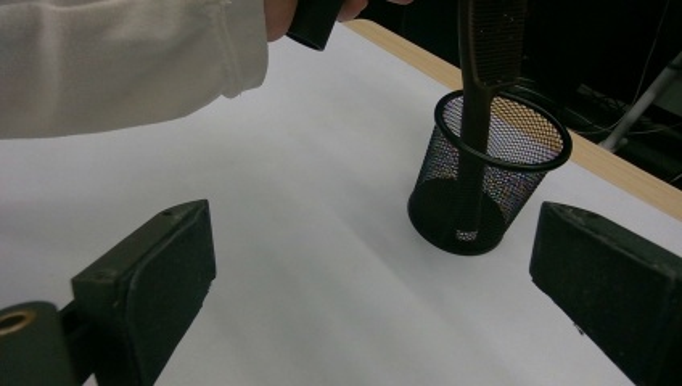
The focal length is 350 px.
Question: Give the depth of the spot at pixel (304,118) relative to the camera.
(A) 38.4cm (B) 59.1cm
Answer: (A) 38.4cm

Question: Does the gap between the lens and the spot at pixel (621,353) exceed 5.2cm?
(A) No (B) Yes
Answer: (B) Yes

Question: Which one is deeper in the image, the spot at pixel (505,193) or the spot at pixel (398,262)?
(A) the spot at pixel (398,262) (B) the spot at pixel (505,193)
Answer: (A) the spot at pixel (398,262)

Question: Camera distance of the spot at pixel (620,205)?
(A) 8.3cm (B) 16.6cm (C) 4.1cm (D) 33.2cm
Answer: (D) 33.2cm

